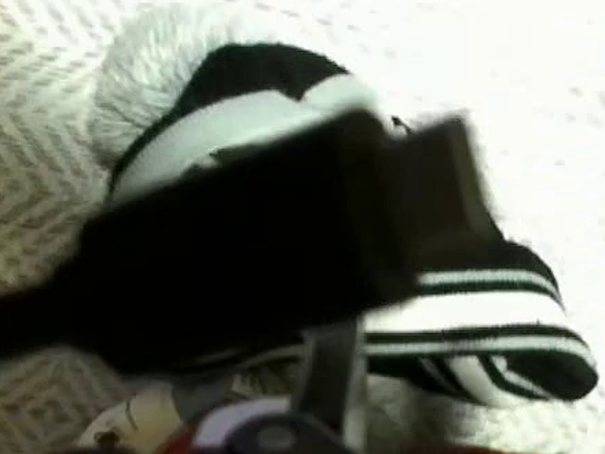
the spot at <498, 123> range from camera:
45 cm.
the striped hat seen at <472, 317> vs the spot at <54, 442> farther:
The spot at <54, 442>.
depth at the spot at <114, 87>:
44 cm.
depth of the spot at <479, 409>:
47 cm.
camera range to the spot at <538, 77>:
45 cm.
